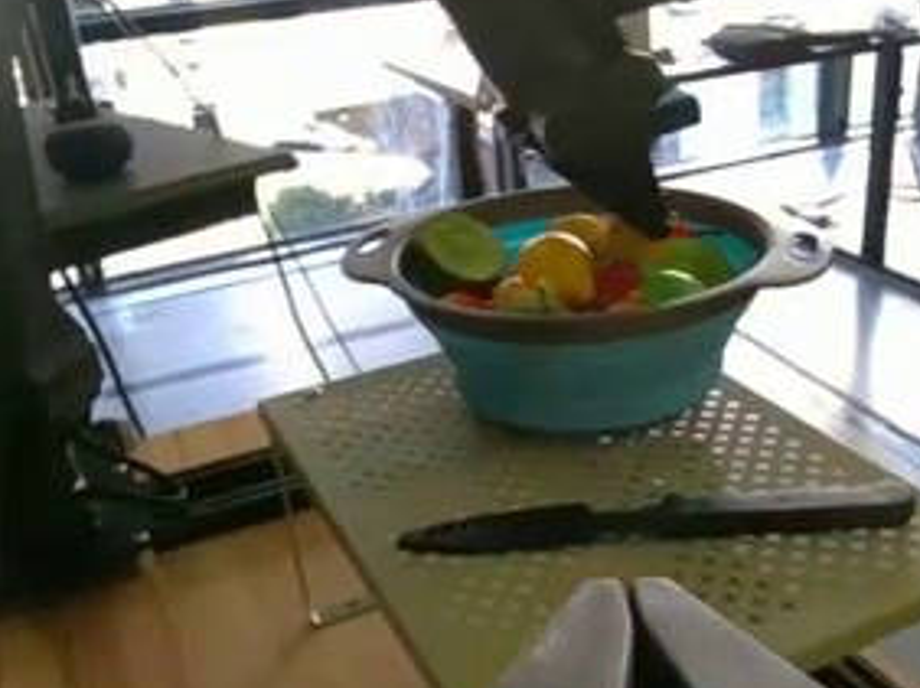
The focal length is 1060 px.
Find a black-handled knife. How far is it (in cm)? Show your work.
Location: (833, 510)
Opposite edges: (399, 539), (916, 502)
Size in the image = √((916 − 399)² + (539 − 502)²) = 518 px
True size ≈ 21.6 cm
Distance = focal length × true size / size in the image = 1060 × 21.6 / 518 = 44.2 cm
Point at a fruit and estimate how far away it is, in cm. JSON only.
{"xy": [690, 285], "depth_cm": 49.9}
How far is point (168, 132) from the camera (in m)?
1.215
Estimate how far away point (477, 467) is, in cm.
49.9
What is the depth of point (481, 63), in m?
0.477
